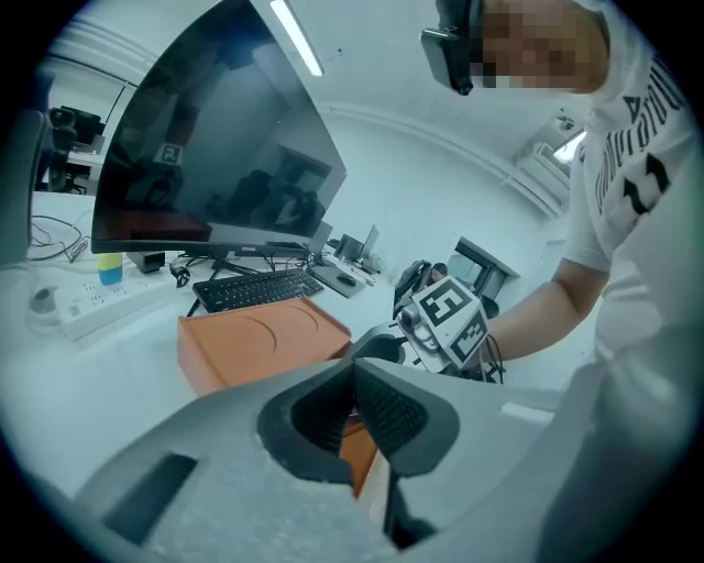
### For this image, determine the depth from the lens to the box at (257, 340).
19.5 cm.

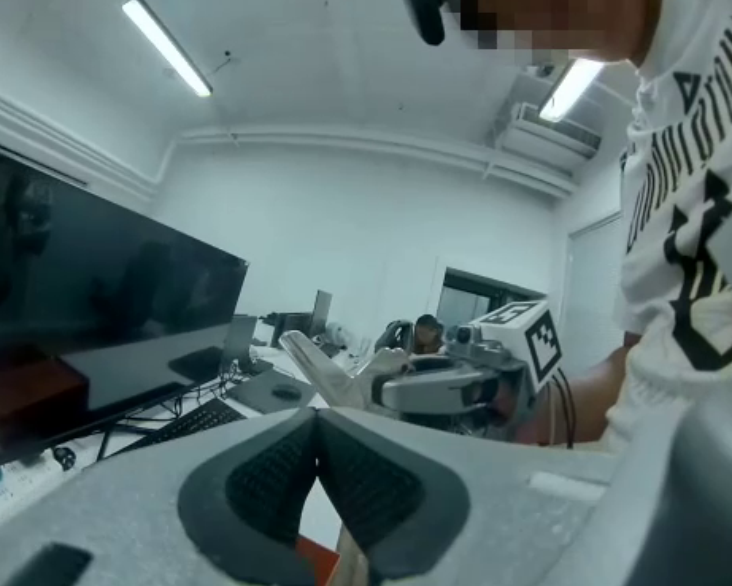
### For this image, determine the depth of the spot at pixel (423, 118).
250.4 cm.

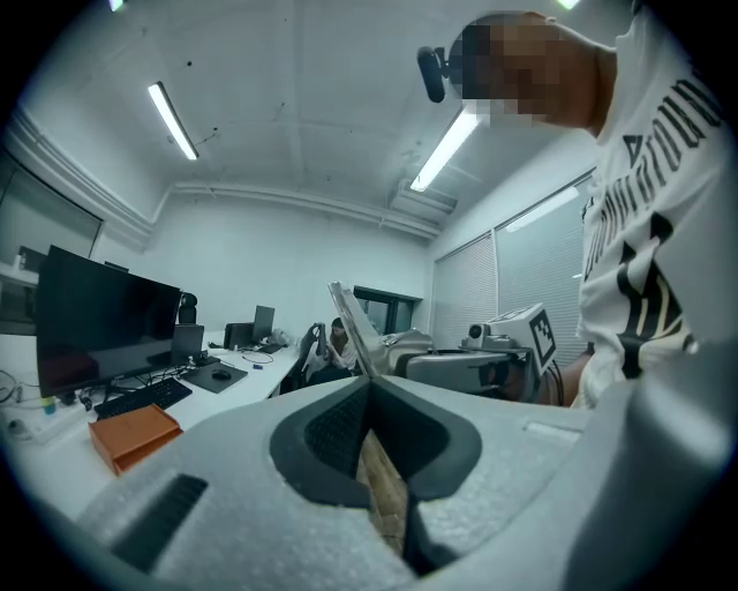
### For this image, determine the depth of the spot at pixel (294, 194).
227.5 cm.

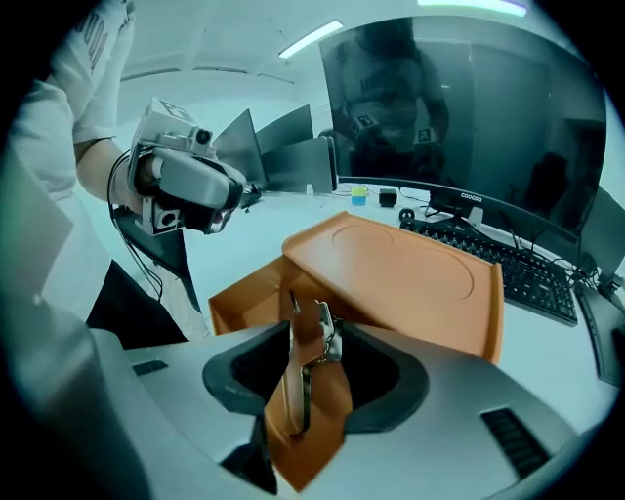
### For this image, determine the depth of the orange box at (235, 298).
18.1 cm.

